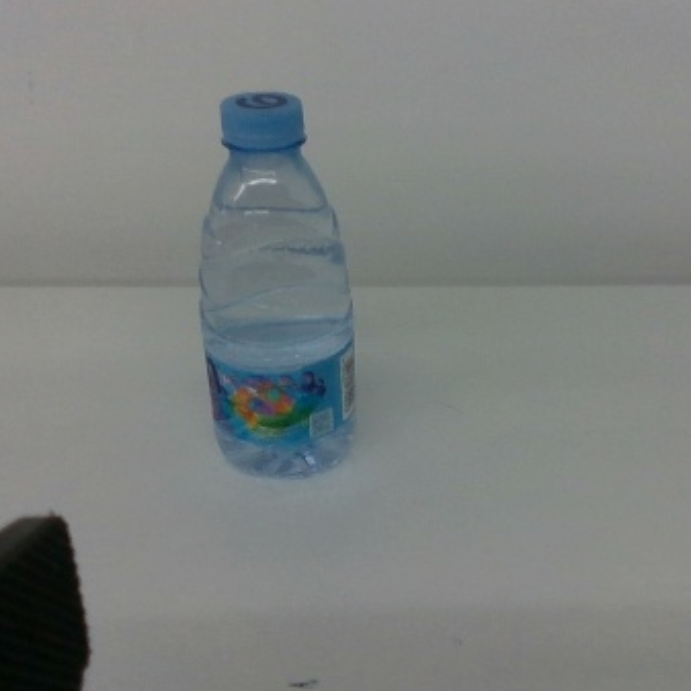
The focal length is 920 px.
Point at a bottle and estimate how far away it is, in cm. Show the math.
Location: (273, 273)
Opposite edges: (267, 92), (283, 477)
Size in pixels = √((283 − 267)² + (477 − 92)²) = 385 px
Actual size ≈ 16.0 cm
Distance from the camera = focal length × actual size / size in pixels = 920 × 16.0 / 385 = 38.2 cm
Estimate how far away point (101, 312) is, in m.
0.572
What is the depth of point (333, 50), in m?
0.571
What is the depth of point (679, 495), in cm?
42.2
